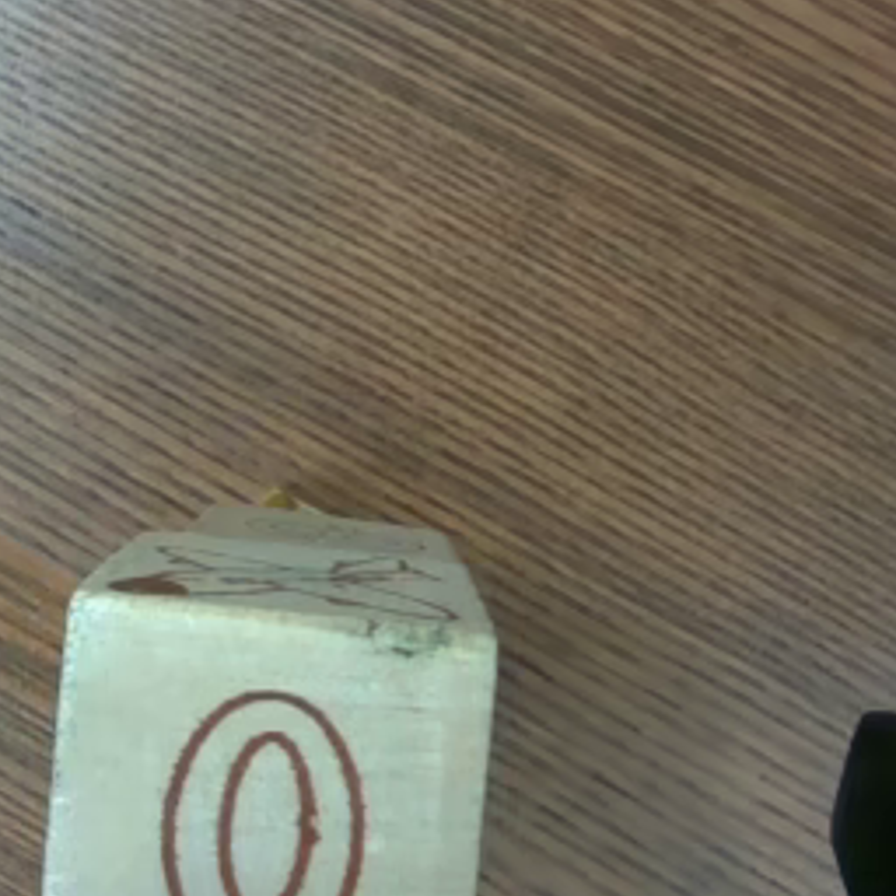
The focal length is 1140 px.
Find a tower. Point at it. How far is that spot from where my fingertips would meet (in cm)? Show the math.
Where the fingertips would meet: at (288, 766), depth ≈ 9.5 cm
Tower: at (274, 789), depth ≈ 8.0 cm
Ahead = object depth − fingertip depth = 8.0 − 9.5 = -1.5 cm
Right of the fingertips ≈ -0.1 cm
Down from the fingertips ≈ -0.4 cm
Distance = √(ahead² + right² + down²) = √((-1.5)² + (-0.1)² + (-0.4)²) = 1.6 cm
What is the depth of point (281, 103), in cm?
17.0
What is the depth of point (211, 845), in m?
0.08
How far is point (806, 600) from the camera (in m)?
0.17
